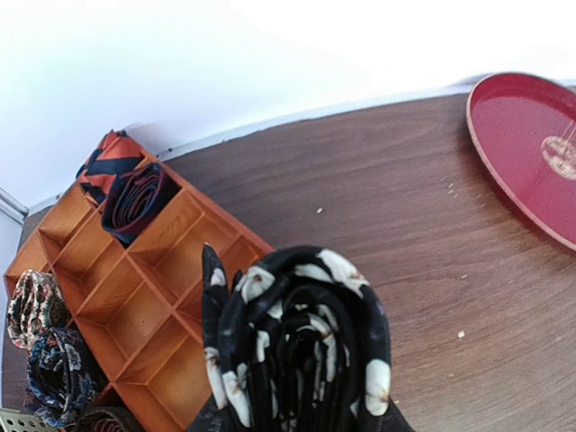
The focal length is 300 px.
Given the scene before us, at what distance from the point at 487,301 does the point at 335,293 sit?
0.228 meters

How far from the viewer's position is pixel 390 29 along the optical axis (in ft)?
0.994

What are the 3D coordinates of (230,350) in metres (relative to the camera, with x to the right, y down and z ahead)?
(-0.015, 0.029, 0.064)

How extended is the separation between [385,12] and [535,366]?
0.401 m

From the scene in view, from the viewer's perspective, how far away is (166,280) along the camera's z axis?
11.27 inches

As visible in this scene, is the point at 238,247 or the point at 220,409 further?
the point at 238,247

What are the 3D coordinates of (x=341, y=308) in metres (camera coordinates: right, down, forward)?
(0.011, 0.021, 0.075)

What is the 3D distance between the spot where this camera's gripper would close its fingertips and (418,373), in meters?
0.171

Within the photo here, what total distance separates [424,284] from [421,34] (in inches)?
11.99

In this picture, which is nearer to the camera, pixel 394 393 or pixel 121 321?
pixel 394 393

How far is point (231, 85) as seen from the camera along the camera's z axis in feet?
1.114

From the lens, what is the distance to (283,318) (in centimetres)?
8.1

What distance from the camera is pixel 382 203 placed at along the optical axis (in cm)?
29.4

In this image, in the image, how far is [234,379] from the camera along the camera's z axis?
6.1cm

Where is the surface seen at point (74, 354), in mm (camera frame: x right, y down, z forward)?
(-193, 112, 197)

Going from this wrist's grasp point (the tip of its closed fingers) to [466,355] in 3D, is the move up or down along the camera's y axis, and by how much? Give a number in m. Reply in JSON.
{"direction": "down", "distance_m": 0.058}

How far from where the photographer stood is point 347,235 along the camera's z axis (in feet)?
0.931

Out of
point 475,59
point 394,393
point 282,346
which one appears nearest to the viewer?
point 282,346

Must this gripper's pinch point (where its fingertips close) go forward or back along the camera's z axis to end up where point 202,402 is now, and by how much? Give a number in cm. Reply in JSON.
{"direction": "forward", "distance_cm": 13.0}

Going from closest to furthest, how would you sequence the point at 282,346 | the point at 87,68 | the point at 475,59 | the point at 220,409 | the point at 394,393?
the point at 220,409
the point at 282,346
the point at 394,393
the point at 87,68
the point at 475,59

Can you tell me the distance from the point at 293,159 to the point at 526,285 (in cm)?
28.1

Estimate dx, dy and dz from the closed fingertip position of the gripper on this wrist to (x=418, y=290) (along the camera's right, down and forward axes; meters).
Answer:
(0.107, 0.005, 0.154)

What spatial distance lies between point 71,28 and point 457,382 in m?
0.516

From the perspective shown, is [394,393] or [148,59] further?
[148,59]

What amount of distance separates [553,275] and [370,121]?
0.902 feet

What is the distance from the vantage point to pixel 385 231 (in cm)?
27.9

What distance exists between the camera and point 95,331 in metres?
0.244
